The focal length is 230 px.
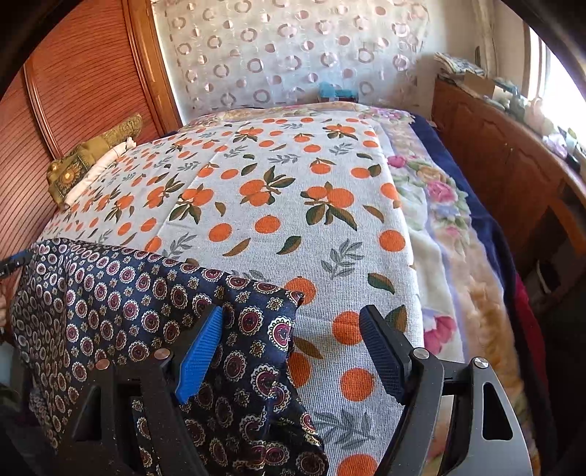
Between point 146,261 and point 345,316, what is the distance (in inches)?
5.84

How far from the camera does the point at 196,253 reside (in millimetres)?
174

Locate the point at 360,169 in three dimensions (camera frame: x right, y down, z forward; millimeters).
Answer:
(72, -85, 225)

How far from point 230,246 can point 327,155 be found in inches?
6.23

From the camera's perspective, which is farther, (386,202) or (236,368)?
(386,202)

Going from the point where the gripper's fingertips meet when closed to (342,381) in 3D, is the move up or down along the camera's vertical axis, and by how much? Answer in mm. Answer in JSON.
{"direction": "down", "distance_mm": 33}

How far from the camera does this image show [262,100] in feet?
5.544

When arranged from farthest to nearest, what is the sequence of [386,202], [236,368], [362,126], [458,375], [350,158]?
1. [362,126]
2. [350,158]
3. [386,202]
4. [236,368]
5. [458,375]

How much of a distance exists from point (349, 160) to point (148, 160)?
1.099ft

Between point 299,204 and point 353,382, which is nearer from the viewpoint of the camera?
point 353,382

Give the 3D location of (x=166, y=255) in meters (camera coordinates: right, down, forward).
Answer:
(-0.108, 0.004, 0.177)

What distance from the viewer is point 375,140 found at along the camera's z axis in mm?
271

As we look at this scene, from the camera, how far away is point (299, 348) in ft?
0.395

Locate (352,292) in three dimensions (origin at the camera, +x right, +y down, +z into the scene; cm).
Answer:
(3.7, 2.6, 13.8)

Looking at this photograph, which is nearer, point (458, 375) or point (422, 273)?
point (458, 375)

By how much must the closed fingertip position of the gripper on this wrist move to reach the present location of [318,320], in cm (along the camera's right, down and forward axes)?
(1.4, 0.5, 0.2)

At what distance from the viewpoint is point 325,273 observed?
15.0 cm

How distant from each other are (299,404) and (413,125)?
3.989ft

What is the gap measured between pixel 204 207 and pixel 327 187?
120 millimetres

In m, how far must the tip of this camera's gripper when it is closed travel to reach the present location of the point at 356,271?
0.050

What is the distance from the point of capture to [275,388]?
0.093 metres

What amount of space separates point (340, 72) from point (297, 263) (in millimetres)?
1928

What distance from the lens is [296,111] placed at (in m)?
1.070

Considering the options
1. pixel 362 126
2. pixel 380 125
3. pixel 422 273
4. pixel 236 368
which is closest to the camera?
pixel 236 368

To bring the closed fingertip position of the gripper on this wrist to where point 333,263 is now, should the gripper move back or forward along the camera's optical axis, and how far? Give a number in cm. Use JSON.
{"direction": "forward", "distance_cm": 2.5}

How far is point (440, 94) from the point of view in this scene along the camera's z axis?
120.0 centimetres

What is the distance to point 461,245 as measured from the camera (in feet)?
1.398
